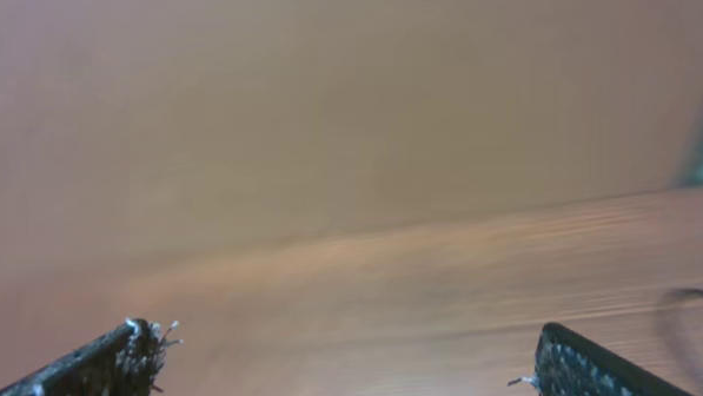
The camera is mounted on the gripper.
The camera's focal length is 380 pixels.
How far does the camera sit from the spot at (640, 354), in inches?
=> Its depth is about 13.8 inches.
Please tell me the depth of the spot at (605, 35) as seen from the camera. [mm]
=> Somewhere near 387 millimetres.
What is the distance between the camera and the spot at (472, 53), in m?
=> I'd say 0.396 metres.
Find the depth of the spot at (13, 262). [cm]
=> Close to 57.5 centimetres.
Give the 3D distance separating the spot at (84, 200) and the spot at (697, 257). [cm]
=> 75.0 centimetres or so.
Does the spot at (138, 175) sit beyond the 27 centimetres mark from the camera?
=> Yes.
